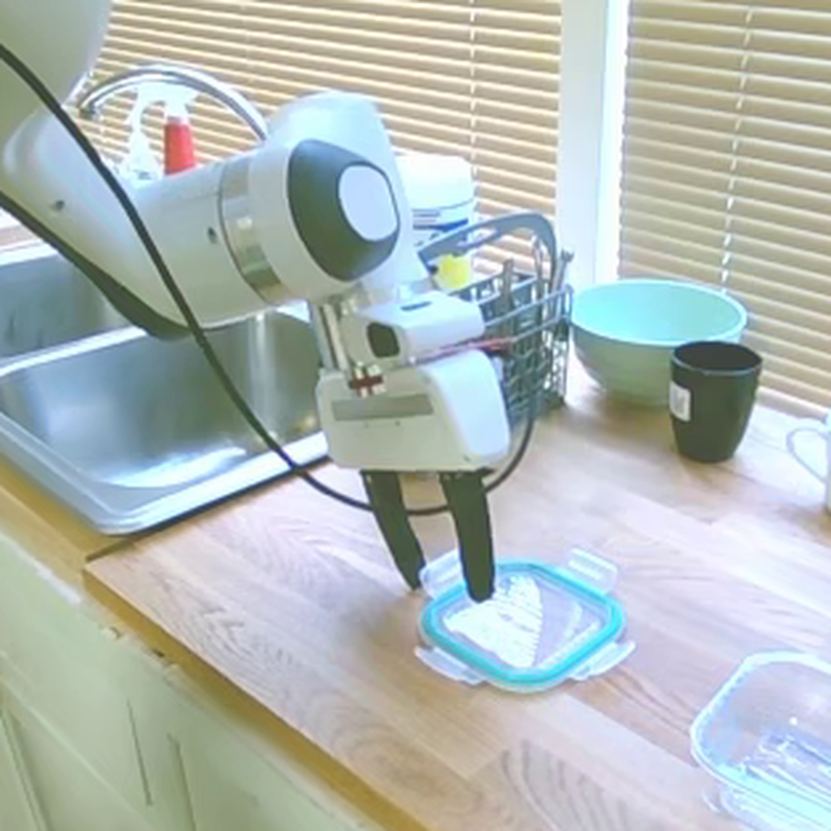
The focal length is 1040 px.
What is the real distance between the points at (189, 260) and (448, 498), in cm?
22.7
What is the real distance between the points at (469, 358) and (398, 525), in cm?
17.6
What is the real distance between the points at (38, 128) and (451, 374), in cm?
27.2
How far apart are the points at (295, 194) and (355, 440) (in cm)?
23.4
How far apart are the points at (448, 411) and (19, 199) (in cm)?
26.6
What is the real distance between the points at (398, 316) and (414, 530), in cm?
19.3
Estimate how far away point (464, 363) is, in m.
0.665
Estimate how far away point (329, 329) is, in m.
0.699
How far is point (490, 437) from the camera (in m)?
0.669
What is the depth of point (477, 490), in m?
0.713
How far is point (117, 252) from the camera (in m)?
0.607
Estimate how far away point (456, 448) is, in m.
0.667
